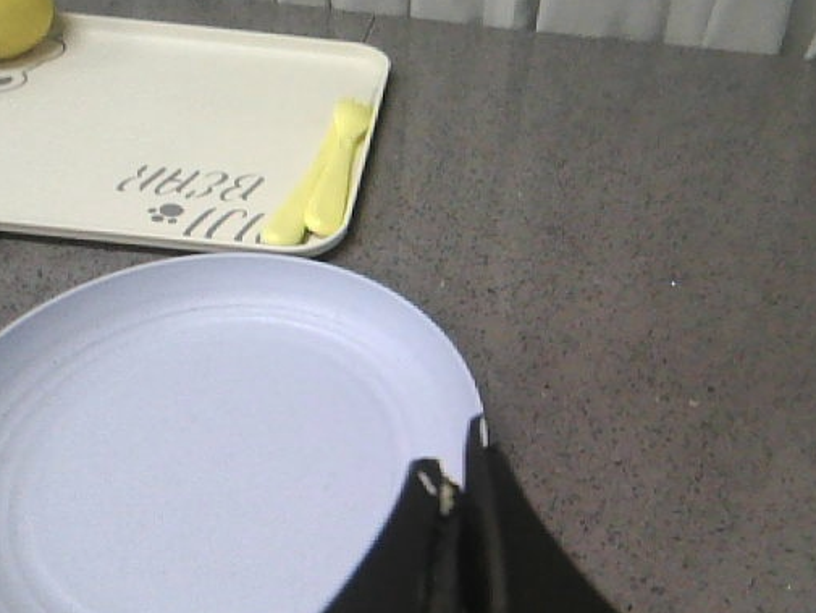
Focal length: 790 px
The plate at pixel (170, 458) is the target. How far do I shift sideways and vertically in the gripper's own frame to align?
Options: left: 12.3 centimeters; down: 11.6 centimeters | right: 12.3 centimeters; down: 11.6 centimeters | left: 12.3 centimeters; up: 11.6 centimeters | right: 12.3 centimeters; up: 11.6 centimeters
left: 12.3 centimeters; down: 11.6 centimeters

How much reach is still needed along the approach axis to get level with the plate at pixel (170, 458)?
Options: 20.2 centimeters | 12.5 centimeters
20.2 centimeters

